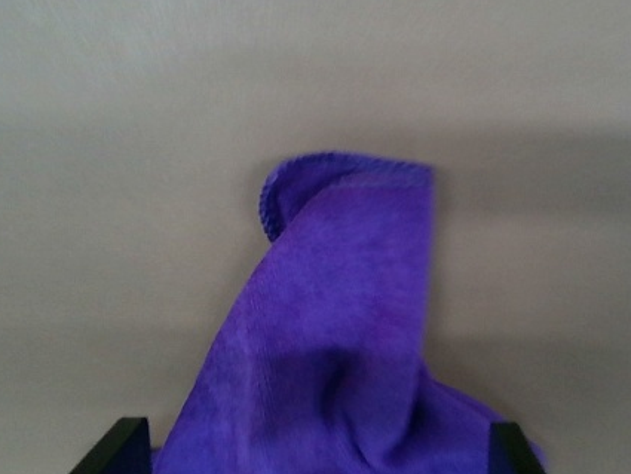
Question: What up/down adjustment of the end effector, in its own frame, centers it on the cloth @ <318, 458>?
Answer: 2.5 centimetres down.

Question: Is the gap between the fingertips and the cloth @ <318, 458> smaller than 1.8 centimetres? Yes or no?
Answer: No.

